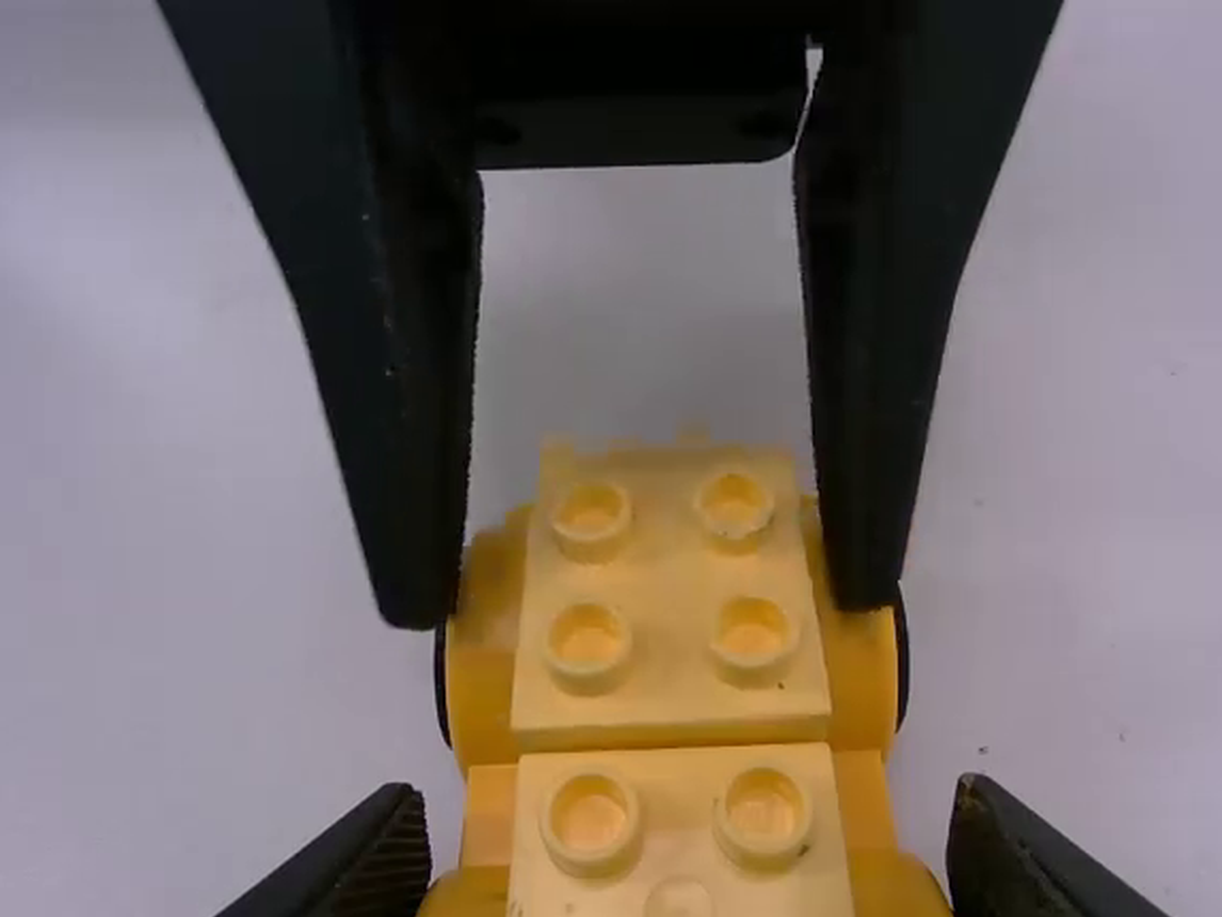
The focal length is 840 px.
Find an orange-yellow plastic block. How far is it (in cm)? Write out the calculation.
Pixel: (683, 879)
Endpoints: (510, 883), (849, 883)
Apparent span = 849 − 510 = 339 px
Actual span ≈ 3.1 cm
Distance from the camera = focal length × actual span ÷ apparent span = 840 × 3.1 ÷ 339 = 7.7 cm
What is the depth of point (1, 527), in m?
0.153
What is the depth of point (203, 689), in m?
0.133
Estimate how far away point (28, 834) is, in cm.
12.0
